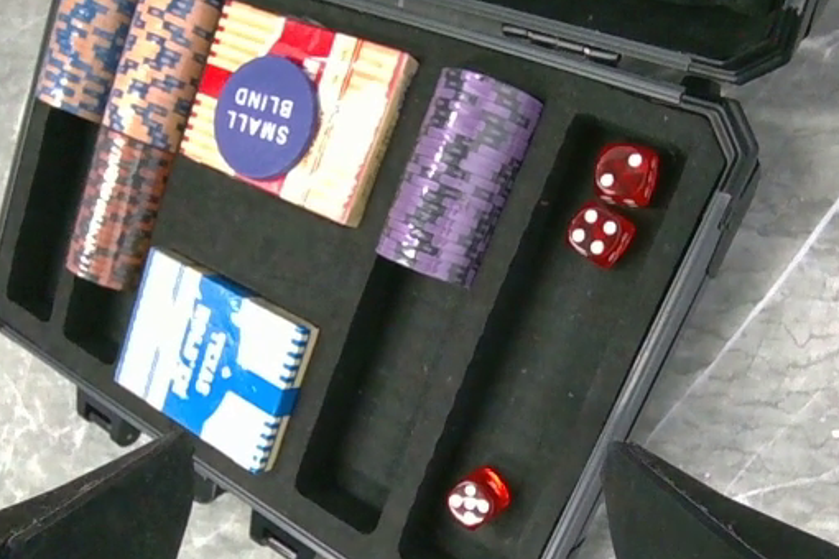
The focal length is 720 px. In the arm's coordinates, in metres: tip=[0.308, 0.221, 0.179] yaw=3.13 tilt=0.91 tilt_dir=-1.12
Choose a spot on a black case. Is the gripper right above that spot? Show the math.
Black case: pixel (494, 374)
Where the gripper would land: (584, 387)
Error right in the picture ≈ -0.034 m
Error up in the picture ≈ 0.004 m
Picture right, in the arm's axes = (cos(yaw), sin(yaw)) = (cos(3.13), sin(3.13)) = (-1.000, 0.012)
Picture up, in the arm's axes = (-sin(yaw), cos(yaw)) = (-0.012, -1.000)
Move = error right × picture right + error up × picture up = -0.034 × (-1.000, 0.012) + 0.004 × (-0.012, -1.000) = (0.034, -0.004) m
New position = tip + move = (0.308, 0.221) + (0.034, -0.004) = (0.342, 0.217) m
Distance to move = √(0.034² + (-0.004)²) = 0.034 m
Lined up (within 0.02 m)? 0.034 ≥ 0.02, so no
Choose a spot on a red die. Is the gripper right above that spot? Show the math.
Red die: pixel (629, 161)
Where the gripper would land: (584, 387)
Error right in the picture ≈ 0.018 m
Error up in the picture ≈ 0.077 m
Picture right, in the arm's axes = (cos(yaw), sin(yaw)) = (cos(3.13), sin(3.13)) = (-1.000, 0.012)
Picture up, in the arm's axes = (-sin(yaw), cos(yaw)) = (-0.012, -1.000)
Move = error right × picture right + error up × picture up = 0.018 × (-1.000, 0.012) + 0.077 × (-0.012, -1.000) = (-0.019, -0.077) m
New position = tip + move = (0.308, 0.221) + (-0.019, -0.077) = (0.289, 0.144) m
Distance to move = √((-0.019)² + (-0.077)²) = 0.079 m
Lined up (within 0.02 m)? 0.079 ≥ 0.02, so no
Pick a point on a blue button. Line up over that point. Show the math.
Blue button: pixel (267, 104)
Where the gripper would land: (584, 387)
Error right in the picture ≈ -0.115 m
Error up in the picture ≈ 0.107 m
Picture right, in the arm's axes = (cos(yaw), sin(yaw)) = (cos(3.13), sin(3.13)) = (-1.000, 0.012)
Picture up, in the arm's axes = (-sin(yaw), cos(yaw)) = (-0.012, -1.000)
Move = error right × picture right + error up × picture up = -0.115 × (-1.000, 0.012) + 0.107 × (-0.012, -1.000) = (0.114, -0.108) m
New position = tip + move = (0.308, 0.221) + (0.114, -0.108) = (0.422, 0.113) m
Distance to move = √(0.114² + (-0.108)²) = 0.157 m
Lined up before the move (within 0.02 m)? 0.157 ≥ 0.02, so no
